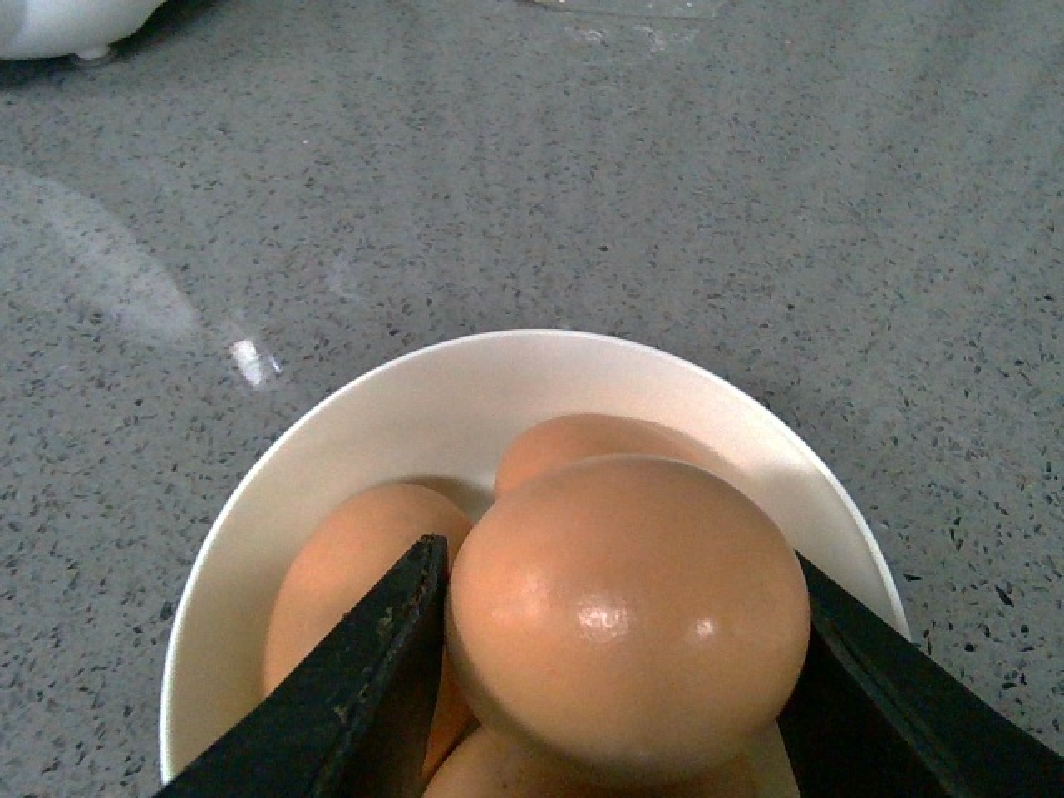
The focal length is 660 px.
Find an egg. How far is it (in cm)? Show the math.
Position in the image: (629, 599)
Endpoints: (472, 532), (786, 700)
Size in the image = sqrt((786 - 472)^2 + (700 - 532)^2) = 356 px
True size: about 4.2 cm
Depth = focal length * true size / size in the image = 660 * 4.2 / 356 = 7.8 cm
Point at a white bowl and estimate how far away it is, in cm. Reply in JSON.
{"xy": [434, 416], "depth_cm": 13.6}
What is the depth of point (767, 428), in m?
0.12
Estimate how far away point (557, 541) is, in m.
0.08
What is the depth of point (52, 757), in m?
0.14
